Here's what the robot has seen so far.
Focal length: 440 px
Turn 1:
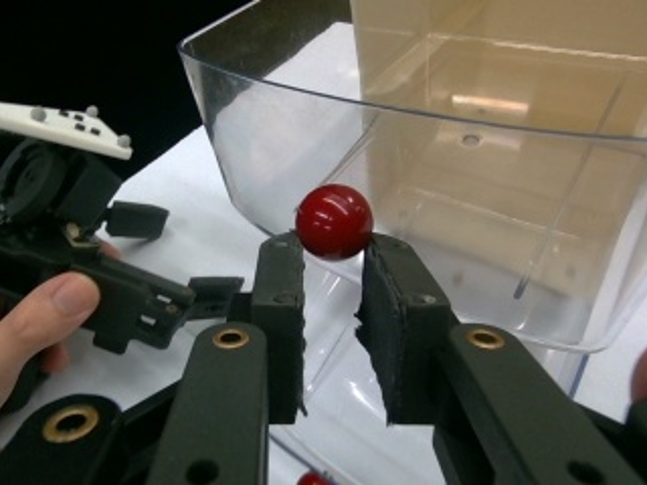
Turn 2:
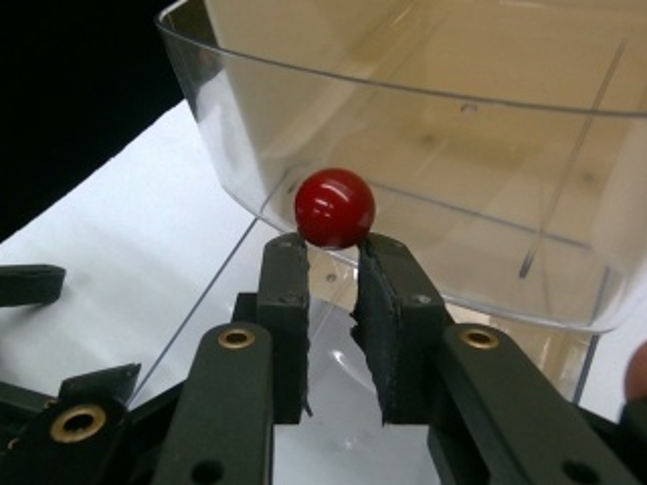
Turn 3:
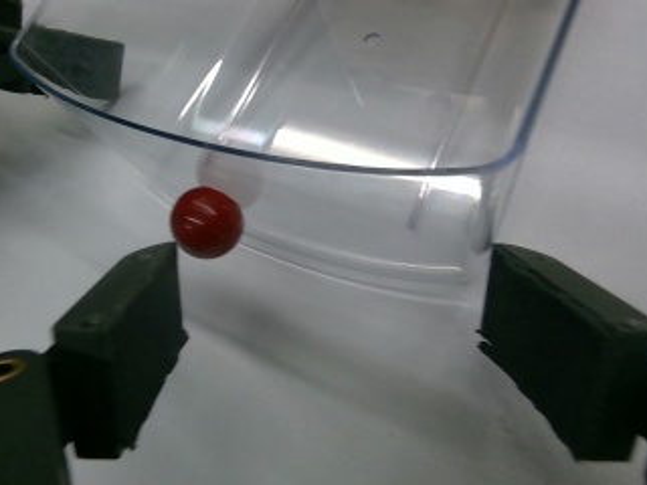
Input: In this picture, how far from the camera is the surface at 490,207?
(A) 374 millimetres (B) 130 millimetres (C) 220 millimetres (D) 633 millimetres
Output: B
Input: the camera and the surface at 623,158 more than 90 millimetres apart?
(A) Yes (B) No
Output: A
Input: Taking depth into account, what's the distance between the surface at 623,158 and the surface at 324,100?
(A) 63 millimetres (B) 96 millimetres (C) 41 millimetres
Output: B
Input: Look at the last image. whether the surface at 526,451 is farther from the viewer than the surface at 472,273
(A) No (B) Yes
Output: A
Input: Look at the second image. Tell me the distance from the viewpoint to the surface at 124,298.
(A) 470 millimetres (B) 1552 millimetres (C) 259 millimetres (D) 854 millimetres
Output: C
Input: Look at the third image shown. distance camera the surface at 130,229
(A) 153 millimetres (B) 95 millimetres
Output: A
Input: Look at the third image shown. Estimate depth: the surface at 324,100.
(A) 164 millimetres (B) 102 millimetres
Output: A
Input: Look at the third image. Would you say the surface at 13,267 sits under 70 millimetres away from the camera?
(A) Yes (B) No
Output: B
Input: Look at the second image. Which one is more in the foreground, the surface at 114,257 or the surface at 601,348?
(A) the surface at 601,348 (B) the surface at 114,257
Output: A
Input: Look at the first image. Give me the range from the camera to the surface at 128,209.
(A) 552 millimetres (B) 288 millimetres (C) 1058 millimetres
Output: B
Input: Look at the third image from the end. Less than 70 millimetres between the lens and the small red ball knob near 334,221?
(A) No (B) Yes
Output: A
